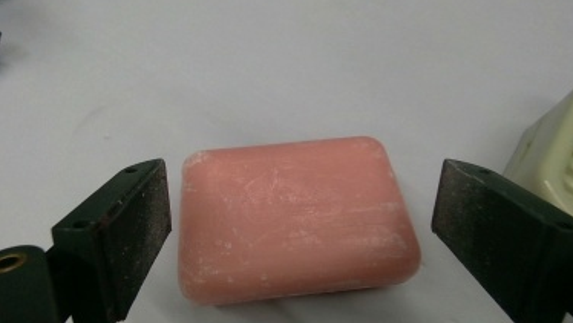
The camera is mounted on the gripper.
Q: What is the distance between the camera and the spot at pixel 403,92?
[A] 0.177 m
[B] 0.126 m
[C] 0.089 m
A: A
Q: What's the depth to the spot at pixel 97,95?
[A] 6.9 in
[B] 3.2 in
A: A
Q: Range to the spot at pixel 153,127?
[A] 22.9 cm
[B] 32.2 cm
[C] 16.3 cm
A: C
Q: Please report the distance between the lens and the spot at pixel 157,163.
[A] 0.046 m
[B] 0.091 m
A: B
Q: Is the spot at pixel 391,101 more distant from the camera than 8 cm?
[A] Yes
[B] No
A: A
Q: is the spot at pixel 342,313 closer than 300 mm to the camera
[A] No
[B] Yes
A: B
